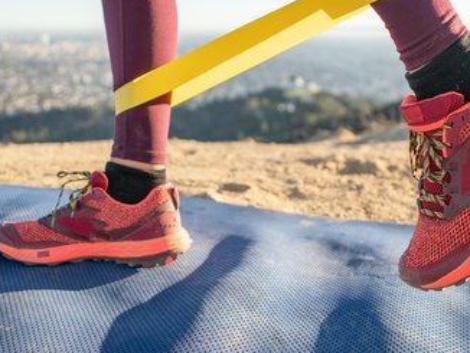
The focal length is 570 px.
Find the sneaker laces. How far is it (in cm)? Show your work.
Position in the image: (430, 169)
Endpoints: (428, 131), (431, 216)
Size in the image = sqrt((431 - 428)^2 + (216 - 131)^2) = 85 px
Physical size: about 8.6 cm
Depth = focal length * physical size / size in the image = 570 * 8.6 / 85 = 57.7 cm
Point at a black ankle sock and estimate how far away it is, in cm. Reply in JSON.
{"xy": [451, 71], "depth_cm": 53.3}
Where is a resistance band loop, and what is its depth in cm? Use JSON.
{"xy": [270, 35], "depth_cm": 53.3}
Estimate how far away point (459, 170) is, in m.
0.561
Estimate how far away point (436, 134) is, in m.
0.559
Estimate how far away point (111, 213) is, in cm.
71.7
